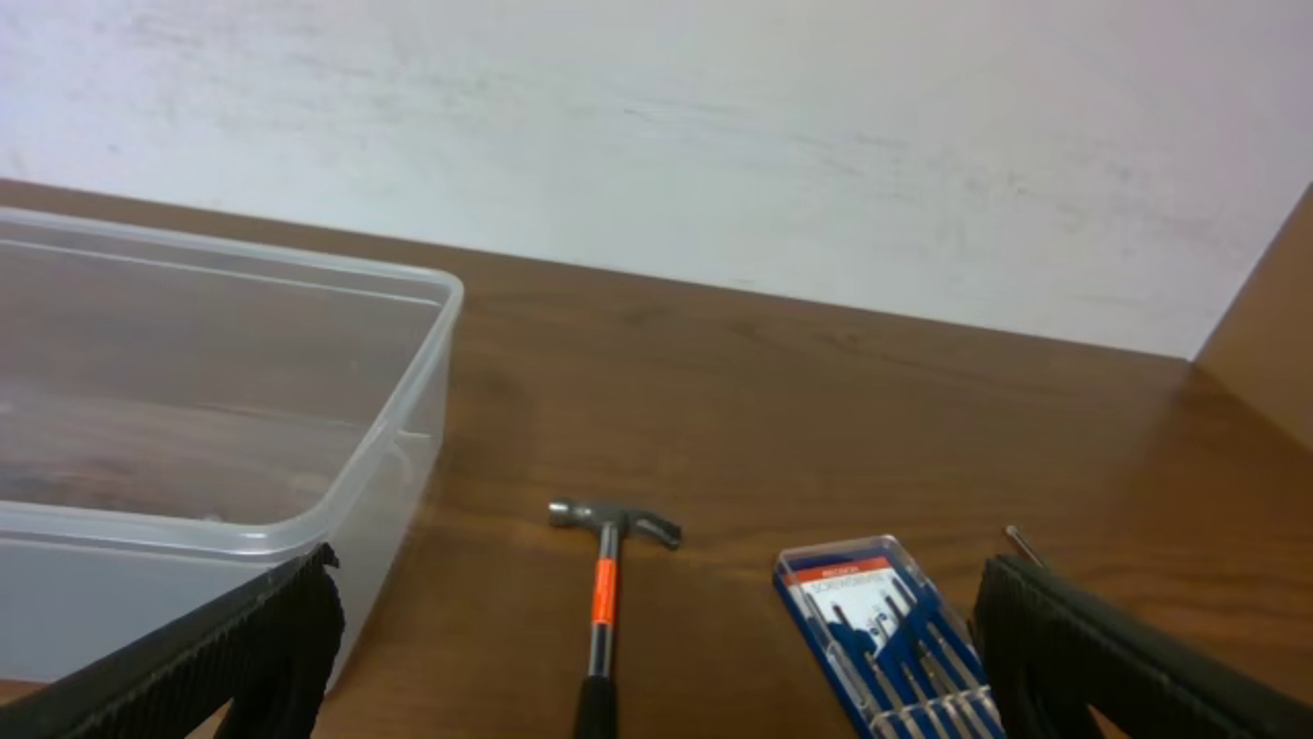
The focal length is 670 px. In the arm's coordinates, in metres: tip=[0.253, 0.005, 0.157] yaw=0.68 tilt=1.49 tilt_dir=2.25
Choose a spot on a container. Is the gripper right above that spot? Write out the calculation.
Container: pixel (226, 366)
Spot straight below the gripper: below the image
Offset right in the image ≈ -0.215 m
Offset up in the image ≈ 0.240 m
Image right, in the arm's axes = (cos(yaw), sin(yaw)) = (cos(0.68), sin(0.68)) = (0.778, 0.629)
Image up, in the arm's axes = (-sin(yaw), cos(yaw)) = (-0.629, 0.778)
Move = offset right × image right + offset up × image up = -0.215 × (0.778, 0.629) + 0.240 × (-0.629, 0.778) = (-0.318, 0.051) m
Goal = tip + move = (0.253, 0.005) + (-0.318, 0.051) = (-0.065, 0.056) m
Length of the move = √((-0.318)² + 0.051²) = 0.322 m
Lined up (within 0.02 m)? 0.322 ≥ 0.02, so no
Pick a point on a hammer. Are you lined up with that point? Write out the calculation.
Hammer: pixel (600, 516)
Spot straight below the gripper: below the image
Offset right in the image ≈ -0.009 m
Offset up in the image ≈ 0.195 m
Image right, in the arm's axes = (cos(yaw), sin(yaw)) = (cos(0.68), sin(0.68)) = (0.778, 0.629)
Image up, in the arm's axes = (-sin(yaw), cos(yaw)) = (-0.629, 0.778)
Move = offset right × image right + offset up × image up = -0.009 × (0.778, 0.629) + 0.195 × (-0.629, 0.778) = (-0.130, 0.146) m
Goal = tip + move = (0.253, 0.005) + (-0.130, 0.146) = (0.123, 0.151) m
Length of the move = √((-0.130)² + 0.146²) = 0.195 m
Lined up (within 0.02 m)? 0.195 ≥ 0.02, so no
